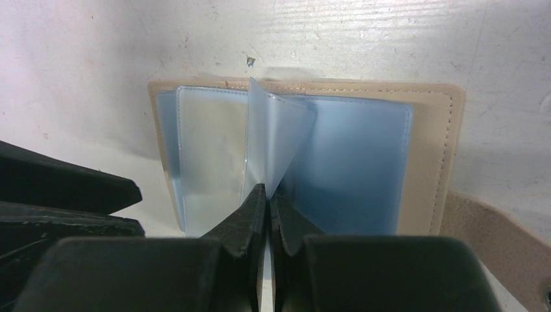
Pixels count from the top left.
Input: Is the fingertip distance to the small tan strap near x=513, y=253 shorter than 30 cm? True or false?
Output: True
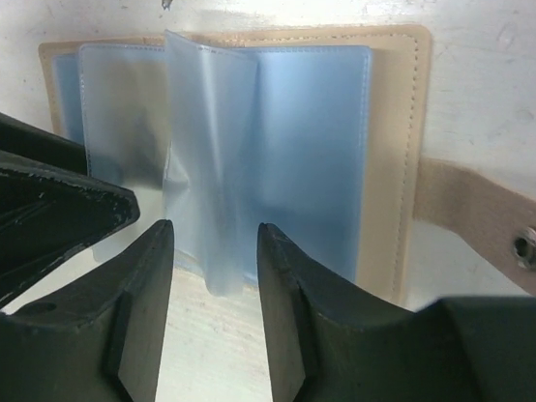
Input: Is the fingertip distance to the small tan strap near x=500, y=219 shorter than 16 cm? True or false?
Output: True
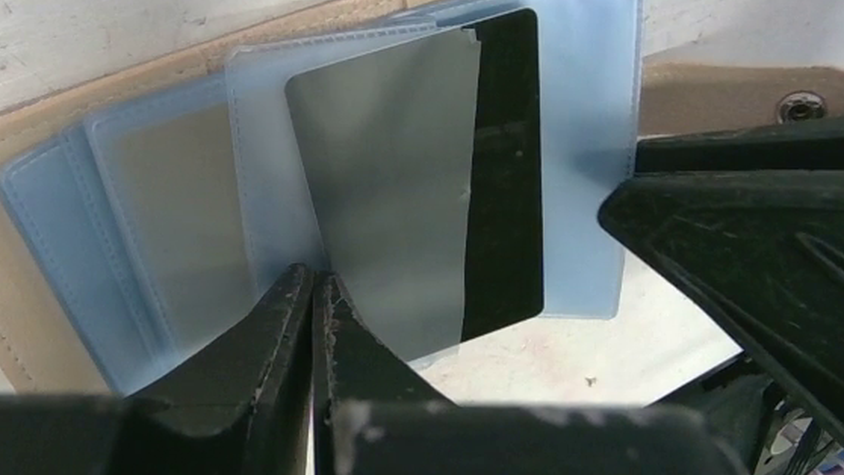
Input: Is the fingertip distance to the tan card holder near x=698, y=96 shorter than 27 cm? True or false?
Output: True
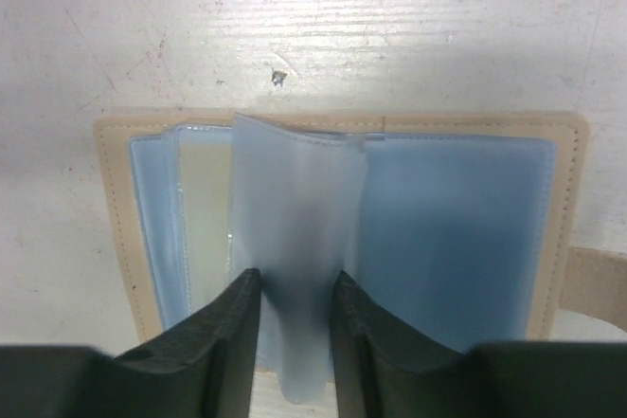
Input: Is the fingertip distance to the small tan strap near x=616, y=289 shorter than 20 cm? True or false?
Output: True
